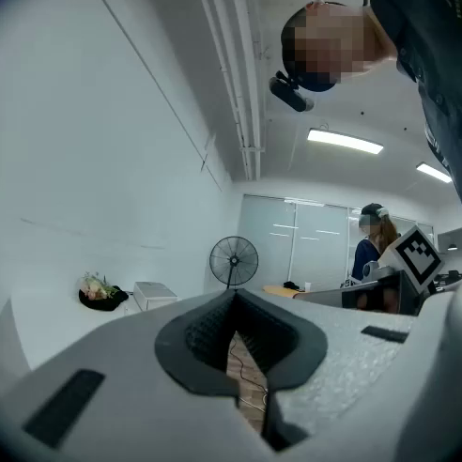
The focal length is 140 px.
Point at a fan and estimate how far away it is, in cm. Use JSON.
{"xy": [234, 257], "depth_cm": 227.4}
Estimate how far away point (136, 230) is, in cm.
86.7
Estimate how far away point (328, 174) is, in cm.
266.2
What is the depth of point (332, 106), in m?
1.649
